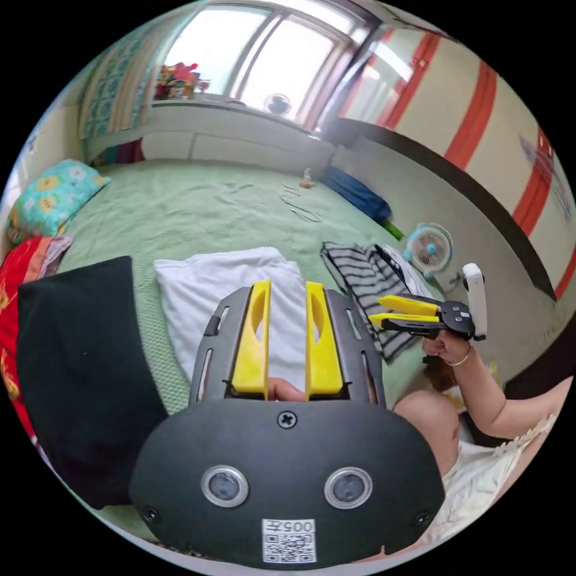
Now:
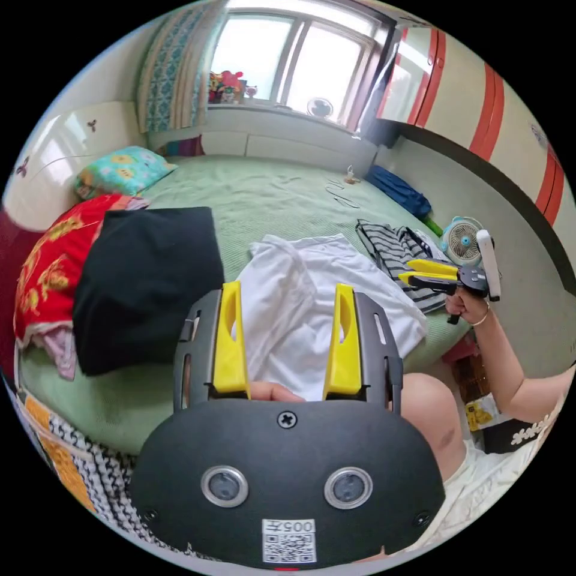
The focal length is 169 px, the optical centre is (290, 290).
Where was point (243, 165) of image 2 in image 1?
[186, 172]
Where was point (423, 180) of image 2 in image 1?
[383, 183]
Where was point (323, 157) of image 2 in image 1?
[277, 158]
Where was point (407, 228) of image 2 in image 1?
[376, 247]
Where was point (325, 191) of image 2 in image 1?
[280, 201]
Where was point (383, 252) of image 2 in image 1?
[356, 286]
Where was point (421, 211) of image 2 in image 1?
[380, 215]
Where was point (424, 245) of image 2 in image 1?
[394, 264]
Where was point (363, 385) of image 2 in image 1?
on the gripper
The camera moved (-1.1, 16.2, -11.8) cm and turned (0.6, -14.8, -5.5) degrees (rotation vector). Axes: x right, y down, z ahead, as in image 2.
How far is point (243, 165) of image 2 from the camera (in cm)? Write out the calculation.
Match in image 1: (186, 172)
Lens distortion: too large to triangulate
Estimated depth ≈ 106.0 cm
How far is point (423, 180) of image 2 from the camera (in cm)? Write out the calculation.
Match in image 1: (383, 183)
Lens distortion: too large to triangulate
Estimated depth ≈ 117.2 cm
